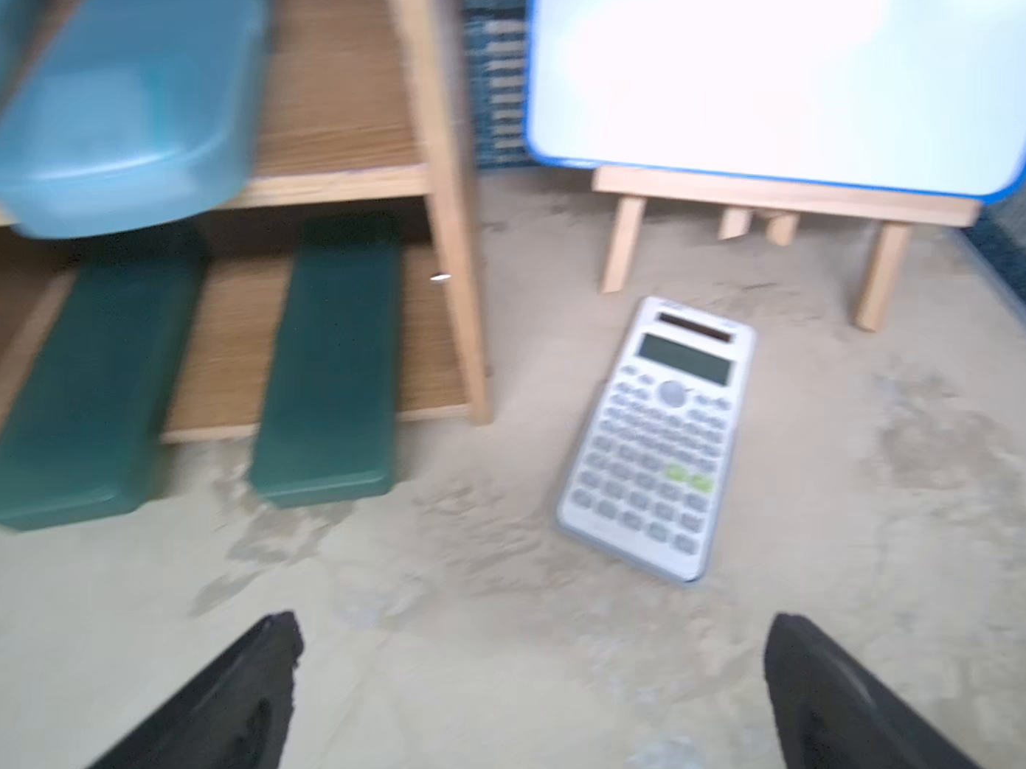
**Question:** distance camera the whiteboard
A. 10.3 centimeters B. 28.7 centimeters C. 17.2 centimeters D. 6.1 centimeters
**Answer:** B

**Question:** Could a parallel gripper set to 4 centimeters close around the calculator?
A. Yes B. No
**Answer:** B

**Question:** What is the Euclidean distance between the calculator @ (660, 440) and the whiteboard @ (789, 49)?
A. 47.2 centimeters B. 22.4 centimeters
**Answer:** B

